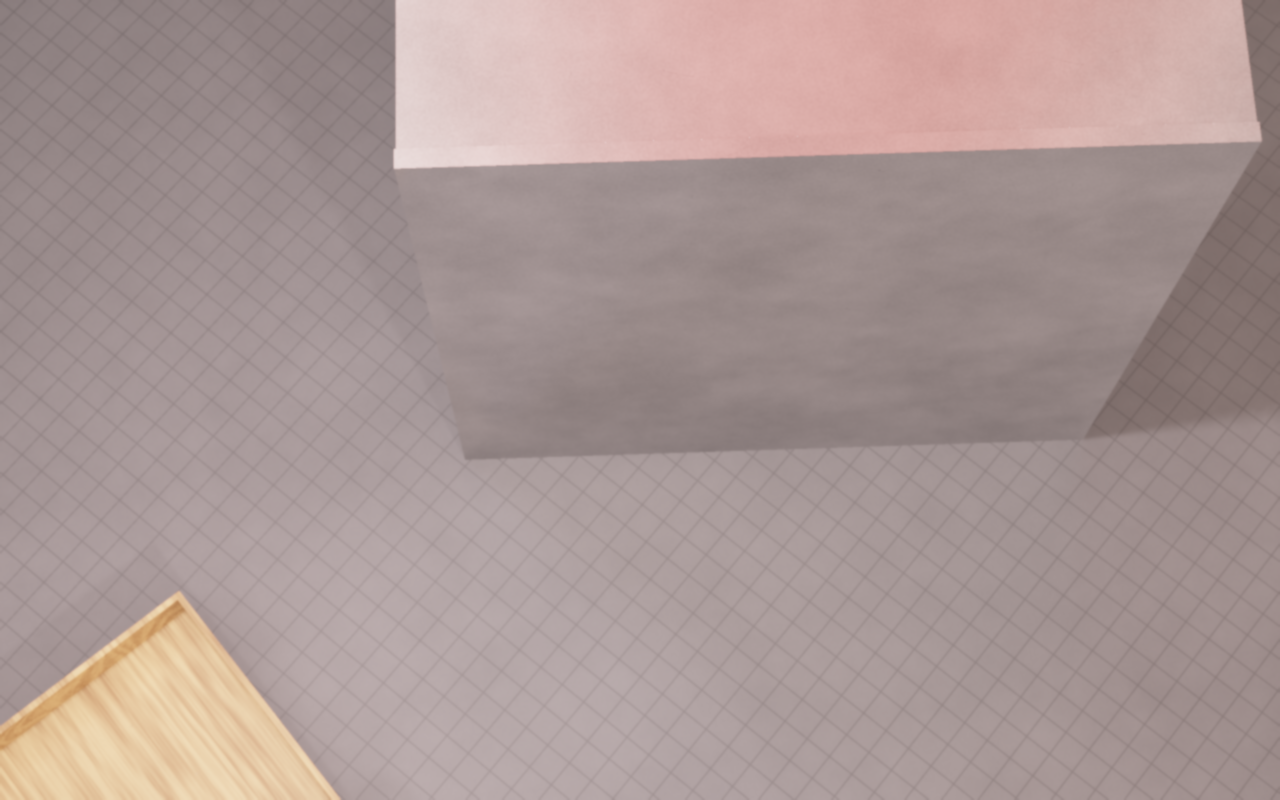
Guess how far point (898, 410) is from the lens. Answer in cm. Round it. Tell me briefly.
The depth of point (898, 410) is 91 cm.
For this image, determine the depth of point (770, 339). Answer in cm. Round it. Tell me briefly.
Relative to the camera, point (770, 339) sits at a depth of 83 cm.
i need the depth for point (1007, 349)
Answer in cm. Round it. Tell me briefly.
Relative to the camera, point (1007, 349) sits at a depth of 85 cm.
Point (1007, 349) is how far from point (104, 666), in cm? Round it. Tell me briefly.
The distance from point (104, 666) to point (1007, 349) is 37 cm.
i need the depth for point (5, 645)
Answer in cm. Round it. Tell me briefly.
Seen from the camera, point (5, 645) lies at a depth of 93 cm.
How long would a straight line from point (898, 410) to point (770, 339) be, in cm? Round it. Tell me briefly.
Between point (898, 410) and point (770, 339), the distance is 10 cm.
